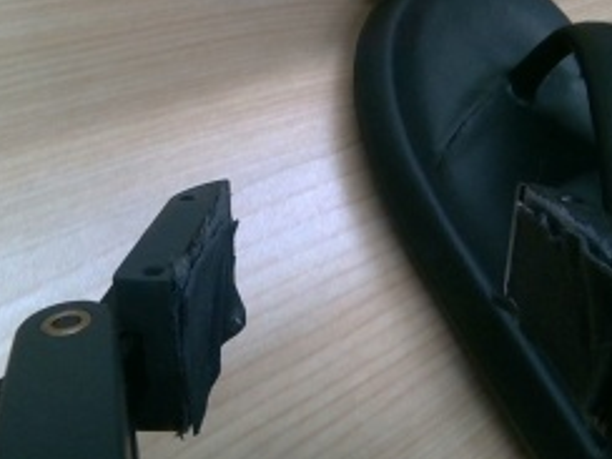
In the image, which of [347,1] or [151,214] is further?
[347,1]

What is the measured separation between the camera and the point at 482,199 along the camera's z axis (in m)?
0.174

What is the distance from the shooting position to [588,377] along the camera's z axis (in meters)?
0.081

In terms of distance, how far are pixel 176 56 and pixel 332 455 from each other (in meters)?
0.131

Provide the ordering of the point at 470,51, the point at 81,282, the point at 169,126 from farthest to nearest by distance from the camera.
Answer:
the point at 470,51
the point at 169,126
the point at 81,282

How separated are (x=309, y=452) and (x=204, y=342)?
0.257ft

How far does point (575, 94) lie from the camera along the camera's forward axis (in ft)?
0.648

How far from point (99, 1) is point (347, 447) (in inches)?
6.24

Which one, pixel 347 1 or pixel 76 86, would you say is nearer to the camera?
pixel 76 86

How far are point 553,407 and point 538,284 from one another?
69 millimetres

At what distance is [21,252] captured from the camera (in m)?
0.145

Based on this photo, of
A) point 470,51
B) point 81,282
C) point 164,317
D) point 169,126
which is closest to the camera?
point 164,317

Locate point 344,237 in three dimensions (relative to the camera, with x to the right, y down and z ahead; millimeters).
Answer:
(12, 2, 173)

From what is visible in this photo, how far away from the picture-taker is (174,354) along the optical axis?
7.5cm

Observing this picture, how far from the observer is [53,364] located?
0.063m

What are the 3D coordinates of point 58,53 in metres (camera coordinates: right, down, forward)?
(-0.076, -0.054, 0.167)

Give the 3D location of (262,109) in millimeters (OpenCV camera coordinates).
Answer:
(-15, -40, 180)

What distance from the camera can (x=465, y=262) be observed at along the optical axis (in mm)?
155

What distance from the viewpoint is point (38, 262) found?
14.6 centimetres

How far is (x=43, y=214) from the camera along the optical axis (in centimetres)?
15.0

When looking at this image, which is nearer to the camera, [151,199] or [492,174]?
[151,199]

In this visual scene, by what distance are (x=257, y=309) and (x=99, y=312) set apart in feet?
0.287

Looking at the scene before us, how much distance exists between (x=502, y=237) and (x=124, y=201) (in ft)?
0.377
